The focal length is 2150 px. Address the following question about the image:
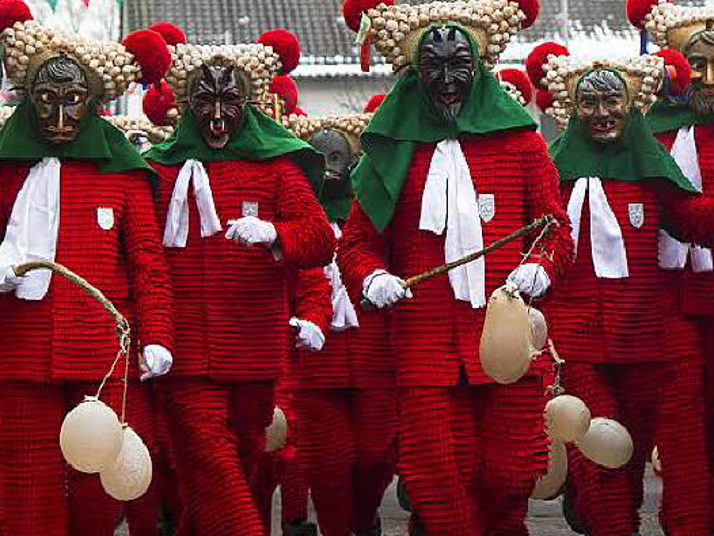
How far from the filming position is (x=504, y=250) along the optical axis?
7.75 meters

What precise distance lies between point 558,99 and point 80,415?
316cm

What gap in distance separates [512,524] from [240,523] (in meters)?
1.53

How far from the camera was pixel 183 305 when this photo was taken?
856 cm

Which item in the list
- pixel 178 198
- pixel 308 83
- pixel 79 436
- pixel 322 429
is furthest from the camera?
pixel 308 83

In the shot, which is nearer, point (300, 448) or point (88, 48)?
point (88, 48)

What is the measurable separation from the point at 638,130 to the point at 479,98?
1.35 meters

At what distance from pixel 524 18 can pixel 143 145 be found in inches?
181

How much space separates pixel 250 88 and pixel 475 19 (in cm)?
124

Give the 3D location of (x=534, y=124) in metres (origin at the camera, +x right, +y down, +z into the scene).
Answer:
(0.64, -0.52, 7.69)

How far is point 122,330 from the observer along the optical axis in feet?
25.2

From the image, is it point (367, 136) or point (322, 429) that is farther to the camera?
point (322, 429)

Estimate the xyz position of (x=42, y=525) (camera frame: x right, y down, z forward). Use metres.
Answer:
(-1.10, 0.90, 7.59)

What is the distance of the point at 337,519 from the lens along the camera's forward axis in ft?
32.9

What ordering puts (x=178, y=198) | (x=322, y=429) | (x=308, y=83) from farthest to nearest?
(x=308, y=83) → (x=322, y=429) → (x=178, y=198)

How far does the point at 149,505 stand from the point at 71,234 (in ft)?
9.47

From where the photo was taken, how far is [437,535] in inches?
293

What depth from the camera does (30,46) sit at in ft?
26.2

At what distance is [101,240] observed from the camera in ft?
26.0

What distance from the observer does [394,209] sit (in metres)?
7.85

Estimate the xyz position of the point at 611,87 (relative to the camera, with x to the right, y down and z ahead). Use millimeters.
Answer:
(1069, -758, 8992)

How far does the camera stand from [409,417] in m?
7.56
